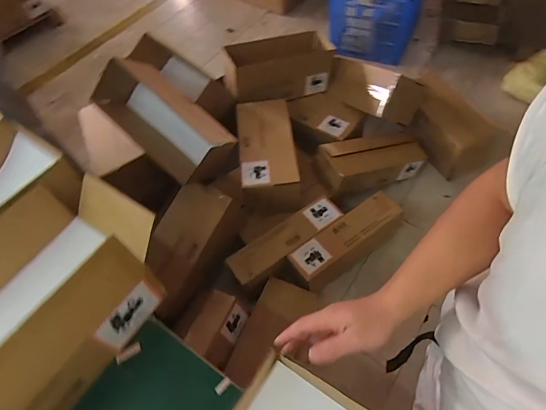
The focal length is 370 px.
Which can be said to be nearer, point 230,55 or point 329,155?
point 329,155

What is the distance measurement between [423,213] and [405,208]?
7.9cm

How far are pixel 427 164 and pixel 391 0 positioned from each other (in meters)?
0.976

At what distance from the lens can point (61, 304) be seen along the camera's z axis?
599 mm

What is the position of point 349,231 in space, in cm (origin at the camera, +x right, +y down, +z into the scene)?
(29.5, 9.9, 141.1)

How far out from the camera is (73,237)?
68.9 centimetres

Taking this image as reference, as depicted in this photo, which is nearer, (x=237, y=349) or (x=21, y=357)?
(x=21, y=357)

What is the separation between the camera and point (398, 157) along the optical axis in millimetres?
1666

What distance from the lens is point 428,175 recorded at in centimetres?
169.4

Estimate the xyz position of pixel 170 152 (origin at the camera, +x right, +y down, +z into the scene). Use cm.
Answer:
(-39.1, -20.2, 141.5)

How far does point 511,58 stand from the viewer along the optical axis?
2.151m

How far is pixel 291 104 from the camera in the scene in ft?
6.084

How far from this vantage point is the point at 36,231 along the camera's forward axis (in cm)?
68.2

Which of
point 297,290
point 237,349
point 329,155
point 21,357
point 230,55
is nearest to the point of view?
point 21,357

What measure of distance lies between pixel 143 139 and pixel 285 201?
617 millimetres

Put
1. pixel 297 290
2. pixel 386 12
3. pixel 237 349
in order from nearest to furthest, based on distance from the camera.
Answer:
pixel 237 349
pixel 297 290
pixel 386 12

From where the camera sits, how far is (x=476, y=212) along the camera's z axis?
0.426 meters

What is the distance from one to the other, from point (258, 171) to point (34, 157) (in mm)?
840

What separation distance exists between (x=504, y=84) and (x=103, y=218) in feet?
6.675

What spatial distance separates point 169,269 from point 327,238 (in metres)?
0.587

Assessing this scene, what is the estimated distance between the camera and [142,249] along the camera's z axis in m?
0.633

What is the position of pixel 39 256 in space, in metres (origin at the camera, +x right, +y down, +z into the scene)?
(-0.433, 0.096, 0.690)
